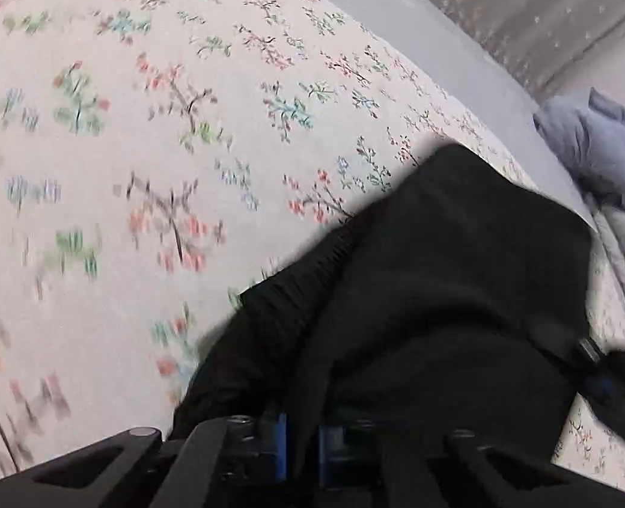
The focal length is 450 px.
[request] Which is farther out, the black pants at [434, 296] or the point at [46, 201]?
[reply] black pants at [434, 296]
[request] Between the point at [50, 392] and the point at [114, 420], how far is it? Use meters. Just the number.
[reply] 0.024
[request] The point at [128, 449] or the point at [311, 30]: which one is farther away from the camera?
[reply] point at [311, 30]
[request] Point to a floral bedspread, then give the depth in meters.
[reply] [44, 157], 0.166 metres
